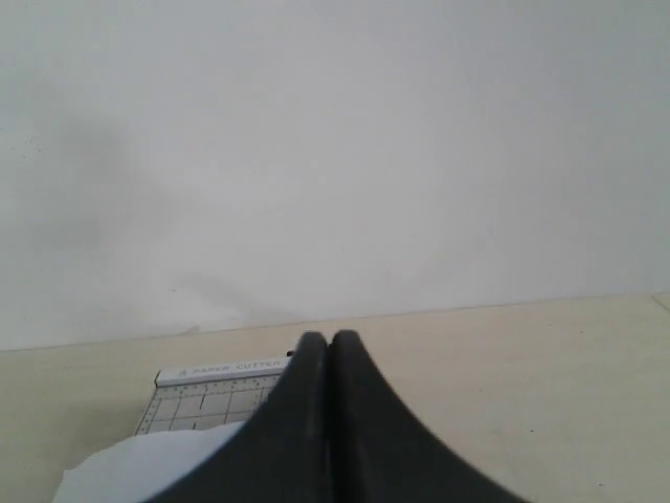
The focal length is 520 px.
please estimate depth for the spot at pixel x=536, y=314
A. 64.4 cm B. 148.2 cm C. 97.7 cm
A. 64.4 cm
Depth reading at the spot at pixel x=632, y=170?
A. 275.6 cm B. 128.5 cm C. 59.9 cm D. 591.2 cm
C. 59.9 cm
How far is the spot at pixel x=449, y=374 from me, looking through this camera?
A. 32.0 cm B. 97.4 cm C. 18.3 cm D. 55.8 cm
D. 55.8 cm
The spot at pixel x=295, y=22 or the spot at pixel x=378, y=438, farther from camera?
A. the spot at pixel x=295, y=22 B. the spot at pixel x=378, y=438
A. the spot at pixel x=295, y=22
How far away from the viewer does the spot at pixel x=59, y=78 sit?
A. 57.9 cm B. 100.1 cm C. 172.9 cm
A. 57.9 cm
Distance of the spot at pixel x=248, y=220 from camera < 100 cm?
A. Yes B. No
A. Yes
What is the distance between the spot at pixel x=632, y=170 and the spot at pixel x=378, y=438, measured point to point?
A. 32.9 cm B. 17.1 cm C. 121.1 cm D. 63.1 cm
D. 63.1 cm
